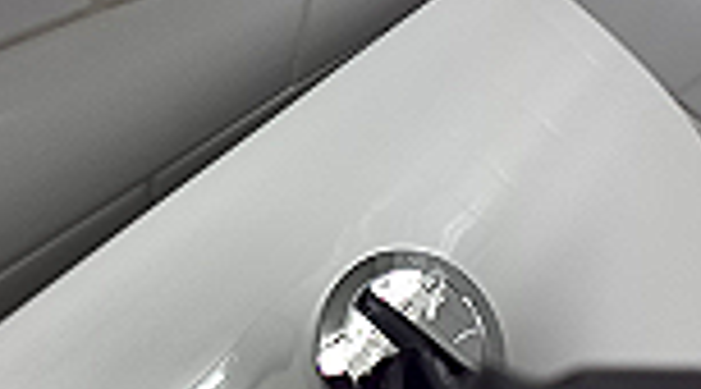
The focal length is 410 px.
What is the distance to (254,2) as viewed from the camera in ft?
0.565

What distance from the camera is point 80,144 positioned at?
0.151m

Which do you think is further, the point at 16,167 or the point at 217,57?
the point at 217,57

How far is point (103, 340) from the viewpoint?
15.5 cm

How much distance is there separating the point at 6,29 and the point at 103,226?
0.389 feet

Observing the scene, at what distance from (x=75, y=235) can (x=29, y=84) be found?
0.306 ft

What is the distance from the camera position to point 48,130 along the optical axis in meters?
0.135

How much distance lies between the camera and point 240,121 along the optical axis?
23.3cm

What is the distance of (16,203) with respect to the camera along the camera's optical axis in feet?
0.484

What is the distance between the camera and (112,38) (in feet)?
0.426

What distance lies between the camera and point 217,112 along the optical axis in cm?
21.2

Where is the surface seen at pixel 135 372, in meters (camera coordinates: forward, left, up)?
(0.156, 0.084, -0.070)

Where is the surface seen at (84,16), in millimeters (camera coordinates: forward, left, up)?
(117, 76, 51)

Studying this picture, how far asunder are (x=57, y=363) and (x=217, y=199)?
0.288 feet

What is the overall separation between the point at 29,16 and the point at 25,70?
1.7 centimetres

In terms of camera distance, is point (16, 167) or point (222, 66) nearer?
point (16, 167)

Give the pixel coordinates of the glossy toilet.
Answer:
[520, 153]
